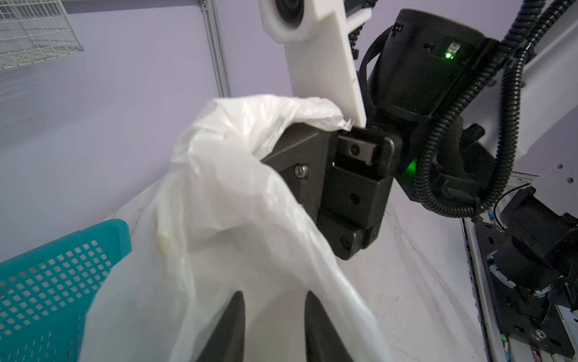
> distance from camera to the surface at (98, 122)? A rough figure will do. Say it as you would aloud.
Forty-four centimetres.
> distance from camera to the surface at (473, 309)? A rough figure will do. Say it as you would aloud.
Thirty-three centimetres.
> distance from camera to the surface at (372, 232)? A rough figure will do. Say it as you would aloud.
Thirteen centimetres.
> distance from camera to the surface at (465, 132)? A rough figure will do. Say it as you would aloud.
Nineteen centimetres.
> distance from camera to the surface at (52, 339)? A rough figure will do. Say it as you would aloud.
Twenty-nine centimetres.
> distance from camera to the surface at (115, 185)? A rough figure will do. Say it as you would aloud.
Fifty centimetres.
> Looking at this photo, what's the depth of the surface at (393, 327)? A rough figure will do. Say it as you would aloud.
Thirty-one centimetres.
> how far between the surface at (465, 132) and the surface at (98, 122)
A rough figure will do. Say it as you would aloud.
Sixty-two centimetres.
